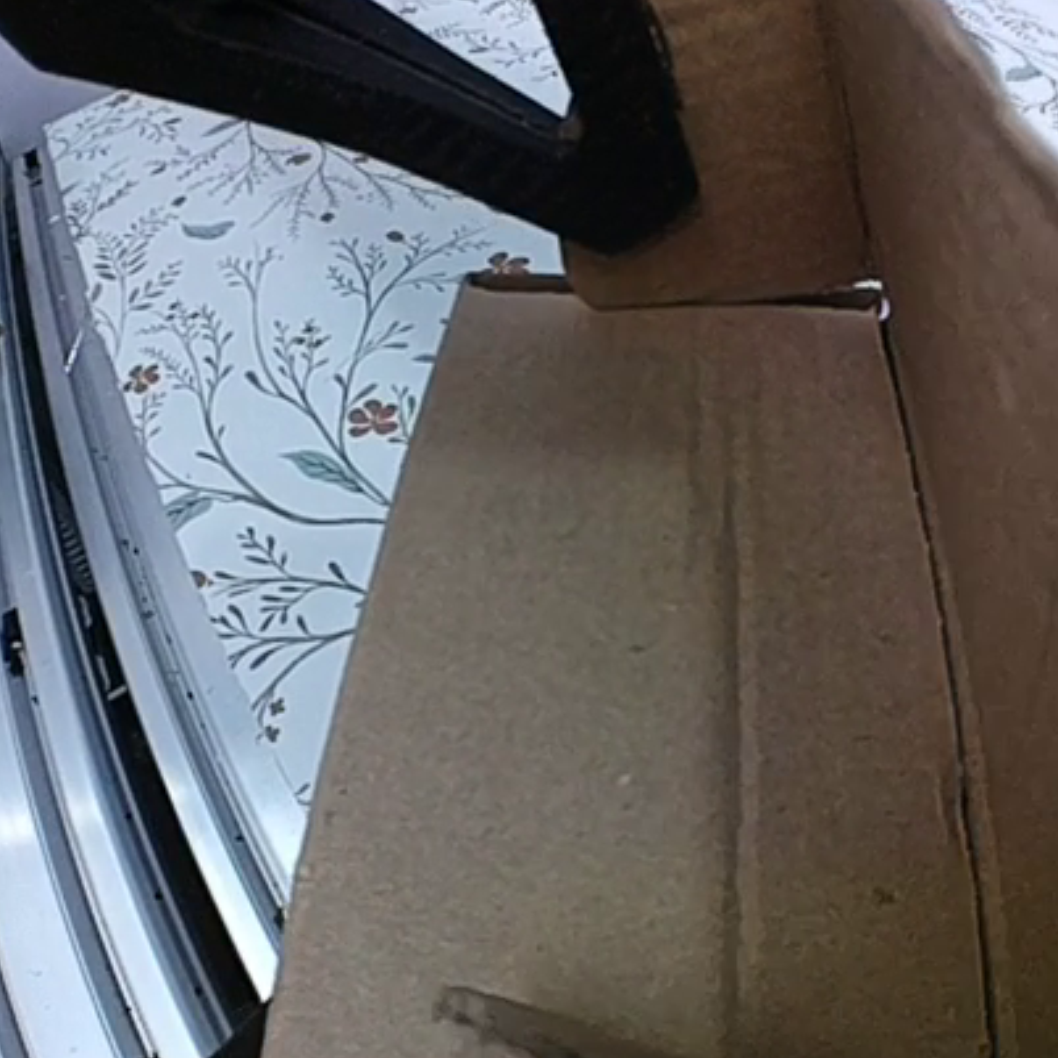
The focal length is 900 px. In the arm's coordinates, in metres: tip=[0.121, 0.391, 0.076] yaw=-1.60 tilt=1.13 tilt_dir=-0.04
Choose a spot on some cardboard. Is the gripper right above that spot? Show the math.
Cardboard: pixel (869, 746)
Where the gripper would land: (635, 980)
Error right in the picture ≈ 0.020 m
Error up in the picture ≈ 0.013 m
Picture right, in the arm's axes = (cos(yaw), sin(yaw)) = (cos(-1.60), sin(-1.60)) = (-0.029, -1.000)
Picture up, in the arm's axes = (-sin(yaw), cos(yaw)) = (1.000, -0.029)
Move = error right × picture right + error up × picture up = 0.020 × (-0.029, -1.000) + 0.013 × (1.000, -0.029) = (0.012, -0.020) m
Target = tip + move = (0.121, 0.391) + (0.012, -0.020) = (0.133, 0.371) m
Distance to move = √(0.012² + (-0.020)²) = 0.023 m
Lined up (within 0.02 m)? 0.023 ≥ 0.02, so no
